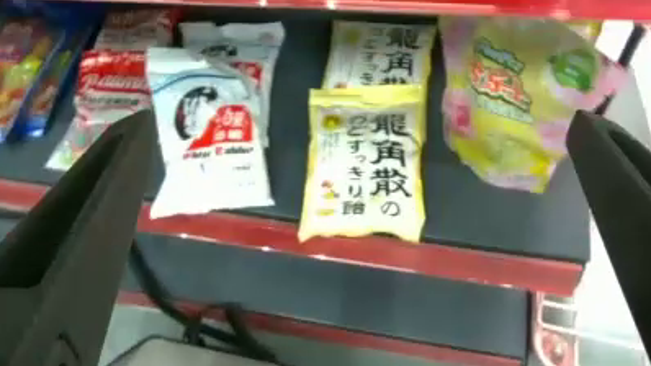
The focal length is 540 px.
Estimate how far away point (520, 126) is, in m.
0.52
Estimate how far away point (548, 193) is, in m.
0.59
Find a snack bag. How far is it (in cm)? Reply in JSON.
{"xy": [362, 201], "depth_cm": 59.4}
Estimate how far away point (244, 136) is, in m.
0.64
